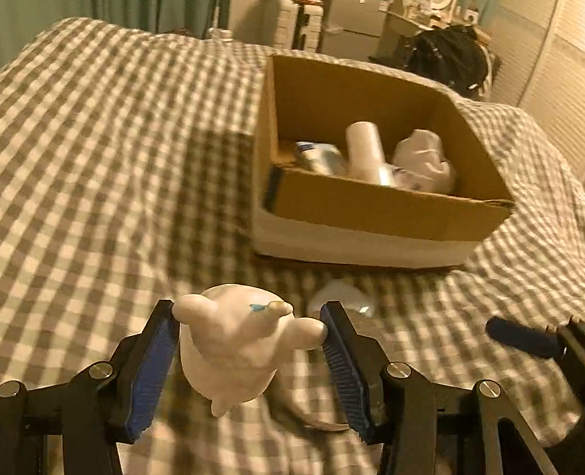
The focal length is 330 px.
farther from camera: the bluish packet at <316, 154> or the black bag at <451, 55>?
The black bag
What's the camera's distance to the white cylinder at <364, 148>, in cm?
Around 31.1 cm
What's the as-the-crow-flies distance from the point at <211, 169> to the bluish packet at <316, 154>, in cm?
Around 11.0 cm
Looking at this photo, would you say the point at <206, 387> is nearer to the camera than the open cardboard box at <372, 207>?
Yes
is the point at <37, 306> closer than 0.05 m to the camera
No
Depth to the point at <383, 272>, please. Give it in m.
Around 0.298 m
